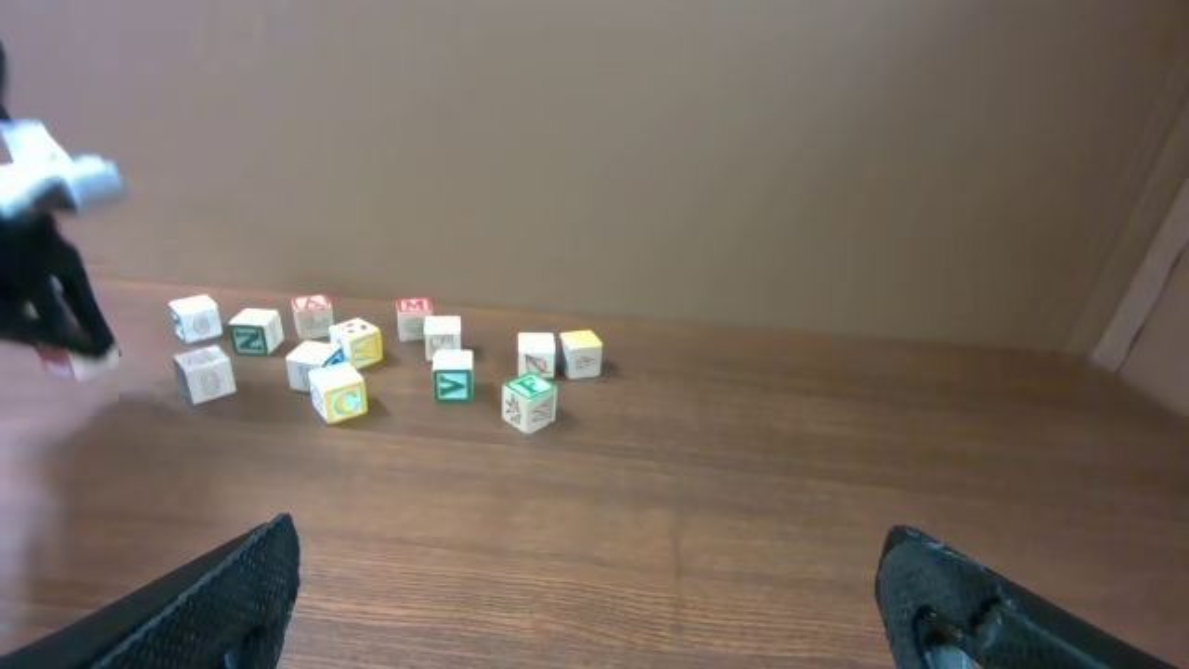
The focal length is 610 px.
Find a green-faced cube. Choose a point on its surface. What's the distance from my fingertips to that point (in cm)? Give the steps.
Where the fingertips would meet: at (587, 555), depth ≈ 9.5 cm
Green-faced cube: at (452, 361), depth ≈ 47.0 cm
Ahead = object depth - fingertip depth = 47.0 - 9.5 = 37.5 cm
Right of the fingertips ≈ -10.6 cm
Down from the fingertips ≈ -1.3 cm
Straight-line distance = √(ahead² + right² + down²) = √(37.5² + (-10.6)² + (-1.3)²) = 39.0 cm
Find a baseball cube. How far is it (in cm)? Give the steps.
Pixel: (530, 393)
Opposite edges: (529, 374), (529, 432)
Span in pixels = 432 - 374 = 58 px
True span ≈ 4.2 cm
Depth = focal length · true span / span in pixels = 610 · 4.2 / 58 = 44.2 cm
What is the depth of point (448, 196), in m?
0.59
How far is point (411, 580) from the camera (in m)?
0.31
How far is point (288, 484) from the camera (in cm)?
37.1
